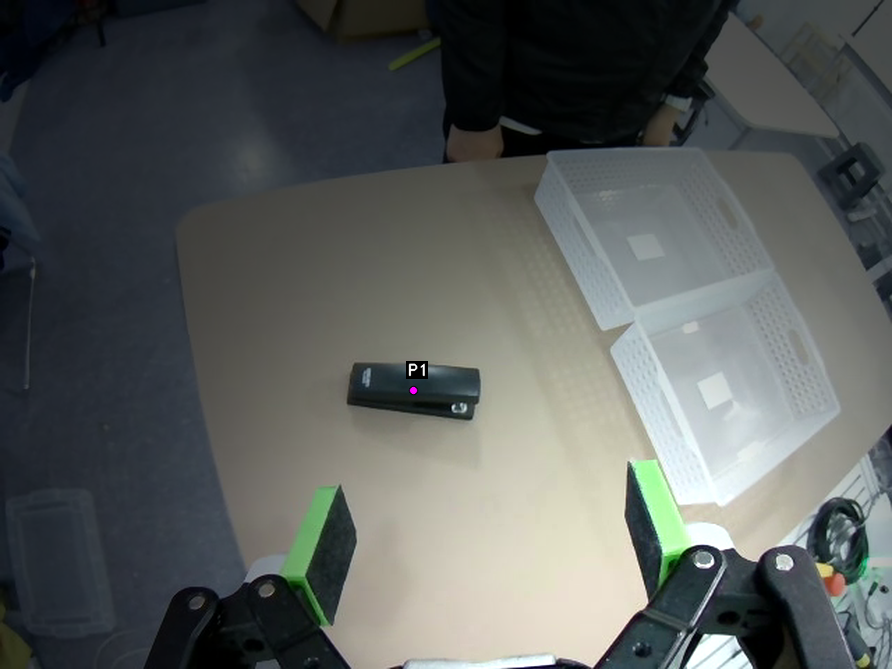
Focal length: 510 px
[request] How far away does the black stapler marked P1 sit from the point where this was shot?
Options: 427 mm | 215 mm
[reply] 427 mm
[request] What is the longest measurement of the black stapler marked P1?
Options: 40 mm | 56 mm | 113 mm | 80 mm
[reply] 113 mm
